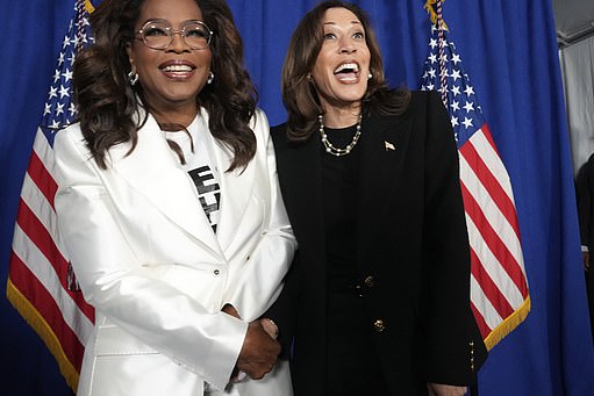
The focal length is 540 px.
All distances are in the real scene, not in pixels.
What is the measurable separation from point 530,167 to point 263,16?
1.93 metres

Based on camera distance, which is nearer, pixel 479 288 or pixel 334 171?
pixel 334 171

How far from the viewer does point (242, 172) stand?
133 centimetres

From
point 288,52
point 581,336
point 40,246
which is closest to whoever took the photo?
point 288,52

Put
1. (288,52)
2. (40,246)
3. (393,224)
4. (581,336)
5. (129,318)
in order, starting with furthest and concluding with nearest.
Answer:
(581,336), (40,246), (288,52), (393,224), (129,318)

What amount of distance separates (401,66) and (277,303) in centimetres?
241

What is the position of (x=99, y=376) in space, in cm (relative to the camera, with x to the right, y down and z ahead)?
(-42, 38, 115)

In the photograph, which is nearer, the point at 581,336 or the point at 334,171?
the point at 334,171

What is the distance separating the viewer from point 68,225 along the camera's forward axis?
47.1 inches

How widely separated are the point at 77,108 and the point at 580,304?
314cm

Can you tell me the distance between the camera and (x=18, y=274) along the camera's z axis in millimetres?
2610

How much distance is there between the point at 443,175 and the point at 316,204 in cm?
33

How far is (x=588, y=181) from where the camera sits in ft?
13.7

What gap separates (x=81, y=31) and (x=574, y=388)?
11.2 feet

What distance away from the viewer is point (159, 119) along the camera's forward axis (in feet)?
4.55

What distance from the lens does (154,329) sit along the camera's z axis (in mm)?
1104

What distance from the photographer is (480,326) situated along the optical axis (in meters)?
2.93

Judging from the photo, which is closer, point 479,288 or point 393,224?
point 393,224

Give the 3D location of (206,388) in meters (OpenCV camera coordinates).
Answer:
(-0.20, 0.42, 1.21)

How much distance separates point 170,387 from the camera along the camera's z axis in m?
1.14

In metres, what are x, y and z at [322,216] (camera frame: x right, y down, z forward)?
(0.06, 0.05, 1.36)

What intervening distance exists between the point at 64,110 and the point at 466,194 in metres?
2.14

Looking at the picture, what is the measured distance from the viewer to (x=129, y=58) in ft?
4.63
